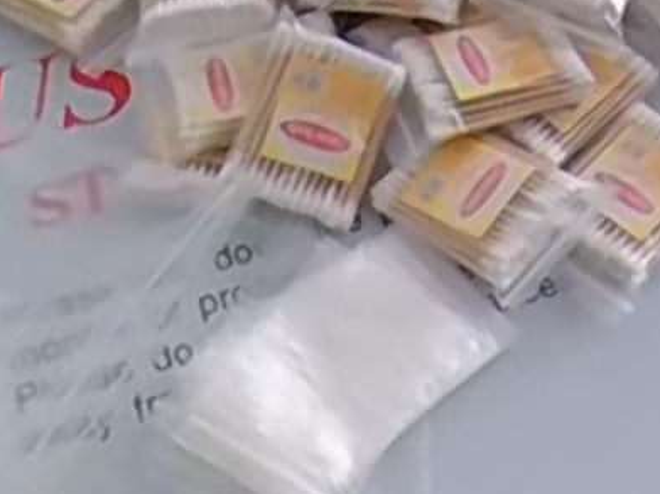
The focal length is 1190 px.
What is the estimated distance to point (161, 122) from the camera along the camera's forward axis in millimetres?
510

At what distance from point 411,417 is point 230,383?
6.9 cm

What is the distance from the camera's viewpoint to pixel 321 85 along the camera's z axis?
48.9cm

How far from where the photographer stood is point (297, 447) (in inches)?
17.36

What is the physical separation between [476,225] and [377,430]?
0.092m

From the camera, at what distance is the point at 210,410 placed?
1.469ft

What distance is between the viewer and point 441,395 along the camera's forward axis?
0.462 m

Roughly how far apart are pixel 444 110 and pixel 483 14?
52mm

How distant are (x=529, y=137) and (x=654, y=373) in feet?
0.388

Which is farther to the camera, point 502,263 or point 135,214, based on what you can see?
point 135,214

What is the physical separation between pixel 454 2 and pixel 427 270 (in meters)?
0.119

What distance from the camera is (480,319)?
0.475 m

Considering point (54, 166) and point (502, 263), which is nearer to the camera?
point (502, 263)

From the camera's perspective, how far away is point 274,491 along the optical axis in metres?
0.434

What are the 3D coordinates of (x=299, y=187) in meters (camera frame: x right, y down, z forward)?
(-0.012, -0.024, 0.494)

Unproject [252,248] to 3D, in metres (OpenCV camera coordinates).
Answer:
(-0.032, 0.001, 0.507)

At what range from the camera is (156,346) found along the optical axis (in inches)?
19.28

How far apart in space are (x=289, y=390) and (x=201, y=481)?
4.8 centimetres

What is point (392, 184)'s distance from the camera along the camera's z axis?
50.0 cm

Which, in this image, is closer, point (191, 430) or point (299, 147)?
point (191, 430)

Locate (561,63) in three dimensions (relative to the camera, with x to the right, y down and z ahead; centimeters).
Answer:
(9.9, -7.9, 50.6)
